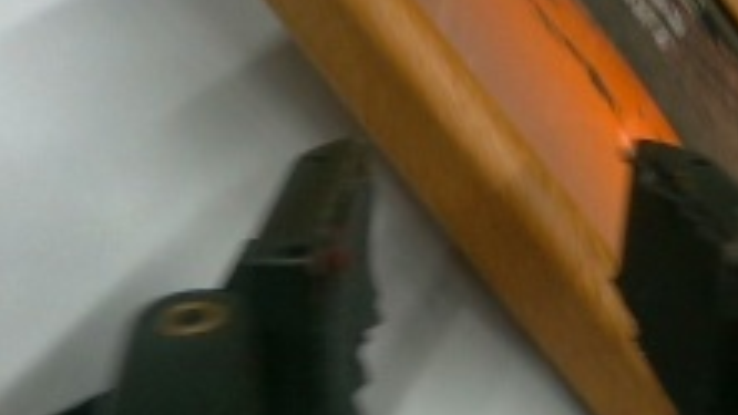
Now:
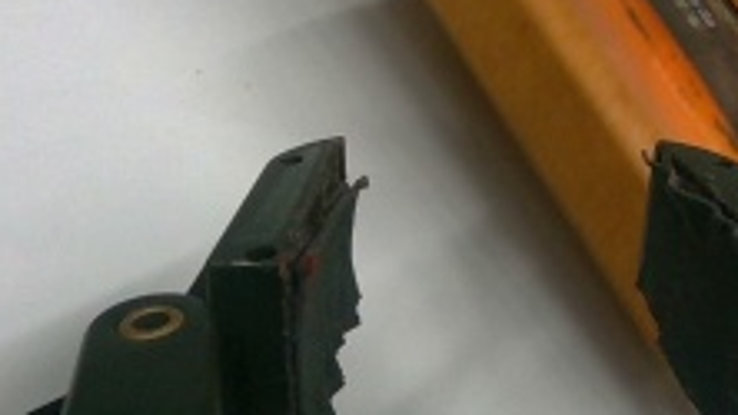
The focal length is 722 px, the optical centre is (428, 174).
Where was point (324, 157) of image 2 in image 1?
on the gripper
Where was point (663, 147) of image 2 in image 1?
on the gripper
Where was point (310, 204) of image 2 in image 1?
on the gripper
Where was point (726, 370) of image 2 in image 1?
on the gripper
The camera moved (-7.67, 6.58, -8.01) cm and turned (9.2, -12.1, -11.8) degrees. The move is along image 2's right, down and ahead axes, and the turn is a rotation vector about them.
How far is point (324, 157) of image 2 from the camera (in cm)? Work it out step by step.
In image 1: it moves with the camera, so can't triangulate
Depth ~ 9.4 cm
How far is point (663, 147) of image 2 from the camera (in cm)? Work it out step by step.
In image 1: it moves with the camera, so can't triangulate
Depth ~ 9.7 cm
